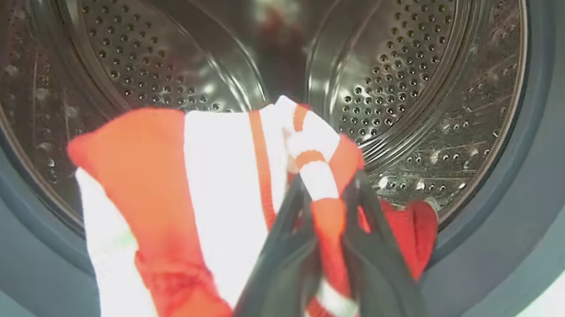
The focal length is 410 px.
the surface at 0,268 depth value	22.4 cm
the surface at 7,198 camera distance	25.0 cm
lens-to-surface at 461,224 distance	22.5 cm
